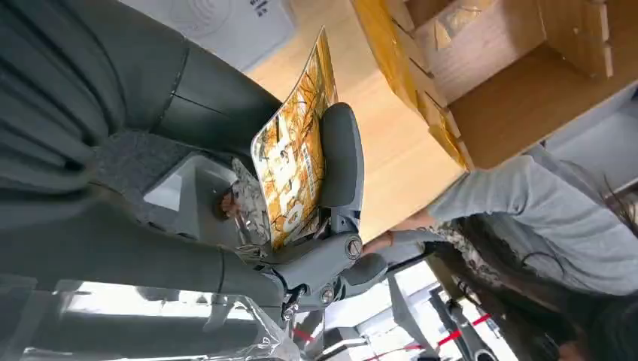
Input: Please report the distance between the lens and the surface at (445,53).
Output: 22.9 cm
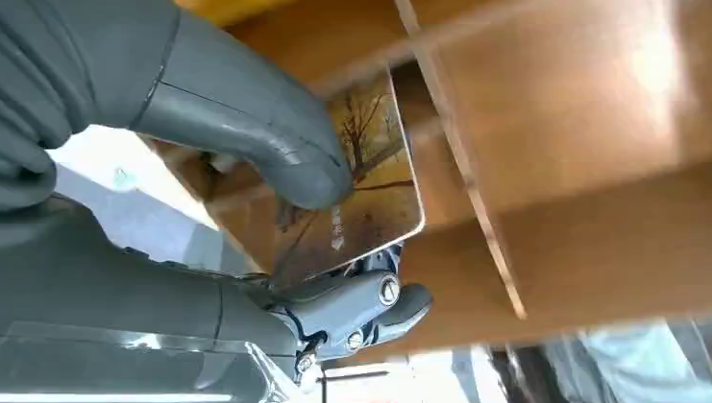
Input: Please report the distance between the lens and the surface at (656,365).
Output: 49.8 cm
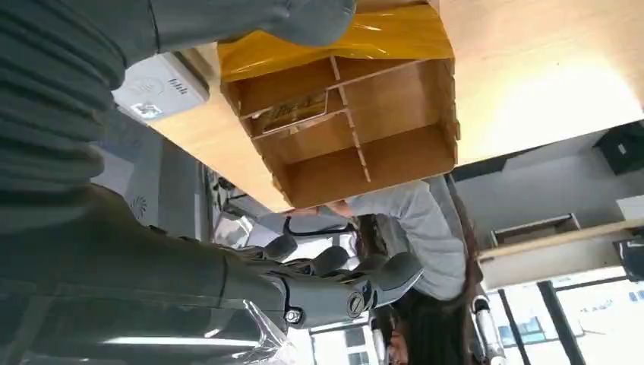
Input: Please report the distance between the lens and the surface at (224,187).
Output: 102.2 cm
